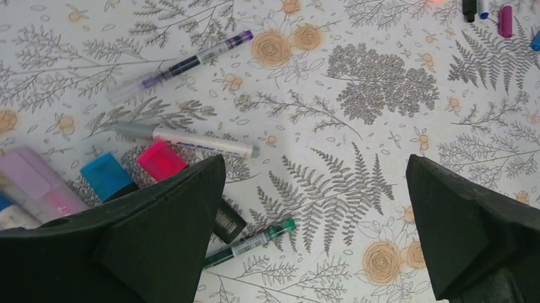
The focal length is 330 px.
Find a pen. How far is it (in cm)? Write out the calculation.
Location: (119, 94)
Edges: (109, 99), (253, 36)
Span in pixels = √((253 - 109)² + (99 - 36)²) = 157 px
Physical span ≈ 14.2 cm
Distance = focal length × physical span / span in pixels = 330 × 14.2 / 157 = 29.8 cm
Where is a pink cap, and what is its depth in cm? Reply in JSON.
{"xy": [160, 161], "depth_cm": 27.4}
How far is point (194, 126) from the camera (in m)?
0.302
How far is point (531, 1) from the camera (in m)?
0.440
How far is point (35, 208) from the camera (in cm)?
25.9
